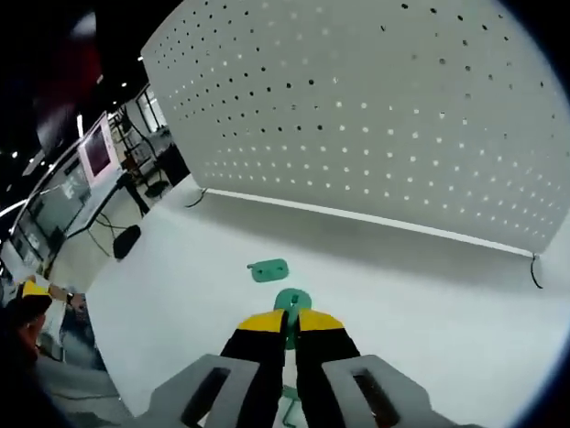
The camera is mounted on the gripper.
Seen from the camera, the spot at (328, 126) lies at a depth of 0.187 metres.
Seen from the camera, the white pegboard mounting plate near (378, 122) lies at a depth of 0.157 metres.
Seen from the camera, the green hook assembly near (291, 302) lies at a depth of 0.122 metres.
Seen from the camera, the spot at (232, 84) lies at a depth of 0.199 metres.
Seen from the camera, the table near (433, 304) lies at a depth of 0.140 metres.
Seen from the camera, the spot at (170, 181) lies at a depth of 2.356 metres.
